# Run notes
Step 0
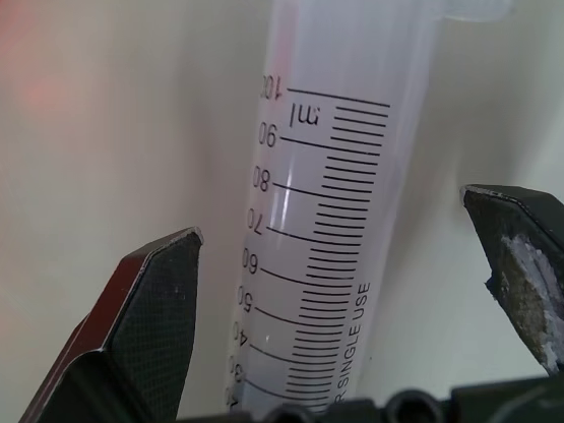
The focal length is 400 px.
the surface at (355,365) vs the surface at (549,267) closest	The surface at (549,267).
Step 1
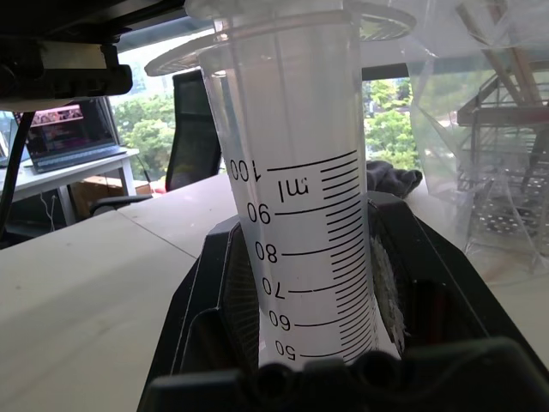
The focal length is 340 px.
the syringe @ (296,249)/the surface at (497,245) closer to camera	The syringe @ (296,249).
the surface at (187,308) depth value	0.06 m.
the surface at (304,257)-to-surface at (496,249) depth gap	0.23 m.
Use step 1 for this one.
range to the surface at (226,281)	0.07 m.
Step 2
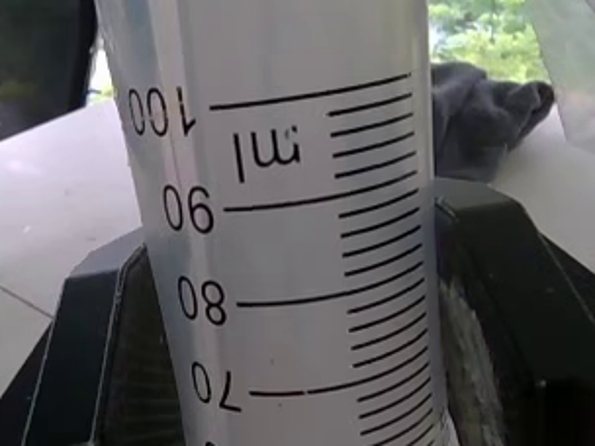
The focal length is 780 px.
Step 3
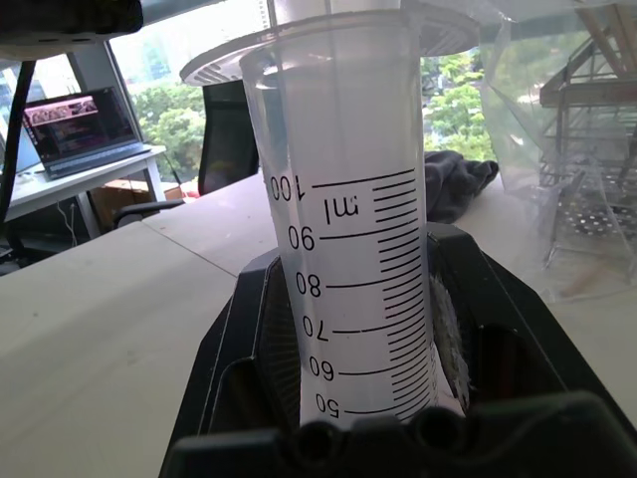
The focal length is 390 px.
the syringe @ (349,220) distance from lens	0.07 m.
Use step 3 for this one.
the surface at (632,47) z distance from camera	0.23 m.
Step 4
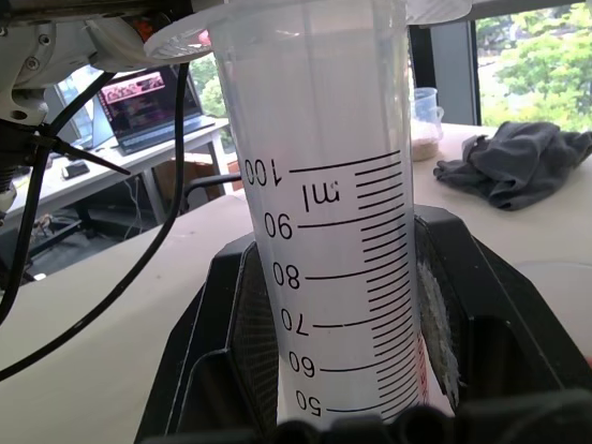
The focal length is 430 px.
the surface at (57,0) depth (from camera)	0.10 m.
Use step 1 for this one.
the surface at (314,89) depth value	0.07 m.
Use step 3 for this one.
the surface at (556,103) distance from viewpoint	0.25 m.
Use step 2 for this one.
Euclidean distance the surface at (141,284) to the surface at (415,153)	0.03 m.
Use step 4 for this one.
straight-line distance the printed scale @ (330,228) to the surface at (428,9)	0.05 m.
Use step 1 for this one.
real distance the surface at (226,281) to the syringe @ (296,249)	0.02 m.
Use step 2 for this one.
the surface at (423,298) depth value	0.09 m.
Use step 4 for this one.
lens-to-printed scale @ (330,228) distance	0.07 m.
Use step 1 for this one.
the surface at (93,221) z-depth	0.53 m.
